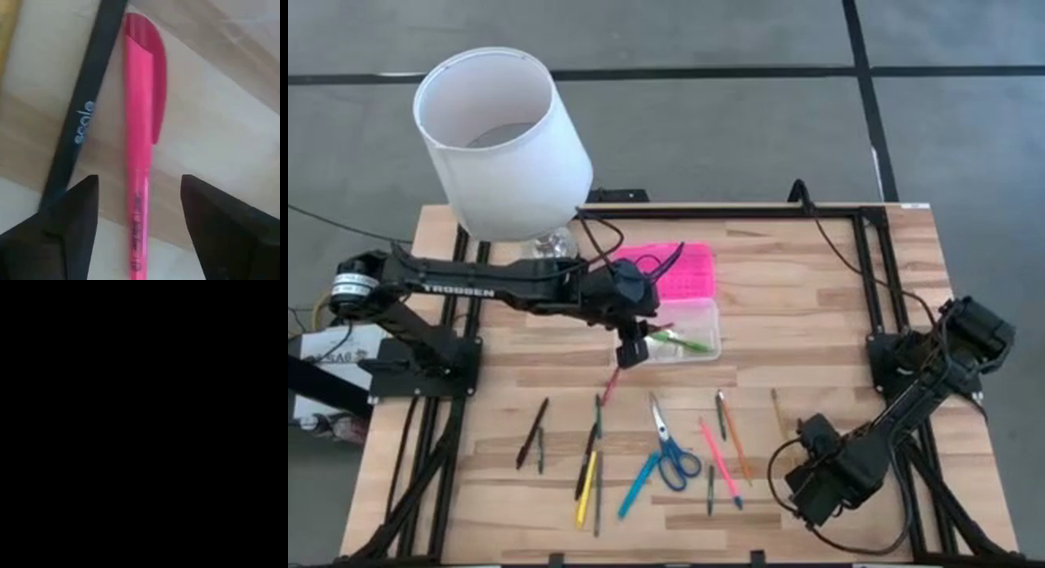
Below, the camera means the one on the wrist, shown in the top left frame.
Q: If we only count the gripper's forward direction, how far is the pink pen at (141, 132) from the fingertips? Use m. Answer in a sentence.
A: Only counting the approach direction, the pink pen at (141, 132) is forward of the fingertip plane by 0.007 m.
